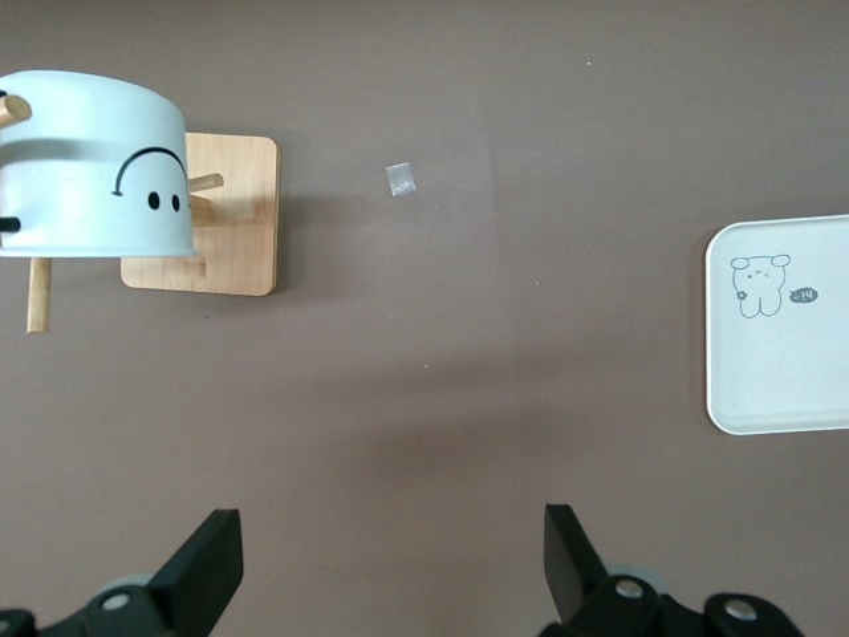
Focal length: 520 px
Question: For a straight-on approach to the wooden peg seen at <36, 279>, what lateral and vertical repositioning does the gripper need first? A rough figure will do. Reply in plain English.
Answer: The offset is 9 in left and 3 in up.

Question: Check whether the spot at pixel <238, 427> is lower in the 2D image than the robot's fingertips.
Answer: No.

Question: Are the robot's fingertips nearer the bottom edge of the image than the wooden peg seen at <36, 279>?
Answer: Yes.

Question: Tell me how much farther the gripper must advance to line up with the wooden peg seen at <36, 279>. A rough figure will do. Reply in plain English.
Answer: Roughly 6 in ahead of the tips.

